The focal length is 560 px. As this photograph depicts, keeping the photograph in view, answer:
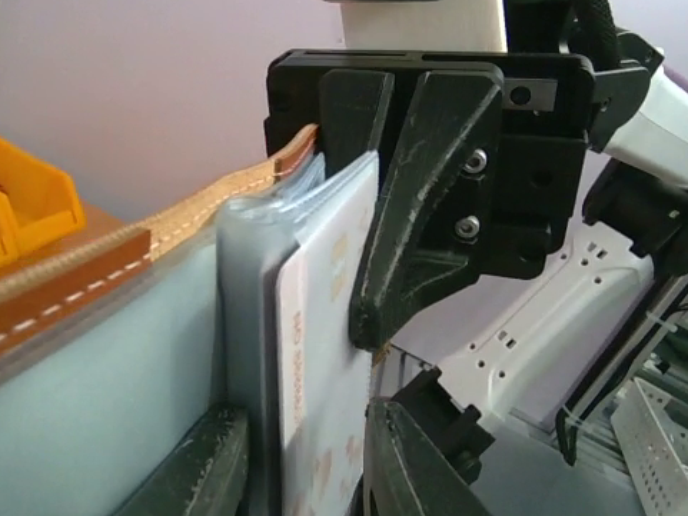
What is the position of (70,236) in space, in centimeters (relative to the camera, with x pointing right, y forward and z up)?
(-34.7, 68.5, 2.7)

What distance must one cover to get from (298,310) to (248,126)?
70.2 cm

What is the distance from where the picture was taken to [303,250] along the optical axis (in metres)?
0.081

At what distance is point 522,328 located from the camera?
0.476m

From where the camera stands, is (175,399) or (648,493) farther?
(648,493)

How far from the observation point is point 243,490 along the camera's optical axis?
0.287 ft

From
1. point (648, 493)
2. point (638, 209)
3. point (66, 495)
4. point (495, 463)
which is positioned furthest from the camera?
point (648, 493)

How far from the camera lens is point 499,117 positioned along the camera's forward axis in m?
0.151

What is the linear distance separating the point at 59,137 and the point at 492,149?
31.67 inches

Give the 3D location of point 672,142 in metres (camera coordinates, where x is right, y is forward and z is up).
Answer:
(0.212, 0.372, 0.075)

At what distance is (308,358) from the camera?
92mm

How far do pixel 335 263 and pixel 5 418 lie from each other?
0.060 meters

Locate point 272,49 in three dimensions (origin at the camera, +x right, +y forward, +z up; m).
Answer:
(-0.093, 0.712, 0.272)

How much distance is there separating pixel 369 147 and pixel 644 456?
832mm

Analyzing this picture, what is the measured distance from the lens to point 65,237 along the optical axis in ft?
2.207

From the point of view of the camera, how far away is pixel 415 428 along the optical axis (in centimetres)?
8.2

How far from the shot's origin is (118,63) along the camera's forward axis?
747mm

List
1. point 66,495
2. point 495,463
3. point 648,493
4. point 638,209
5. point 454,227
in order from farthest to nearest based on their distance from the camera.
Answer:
point 648,493
point 495,463
point 638,209
point 454,227
point 66,495

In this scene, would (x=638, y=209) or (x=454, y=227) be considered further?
(x=638, y=209)

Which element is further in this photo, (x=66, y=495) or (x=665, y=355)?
(x=665, y=355)

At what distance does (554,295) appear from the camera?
0.473 m

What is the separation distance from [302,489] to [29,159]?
0.687 metres

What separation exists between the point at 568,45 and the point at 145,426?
0.253m
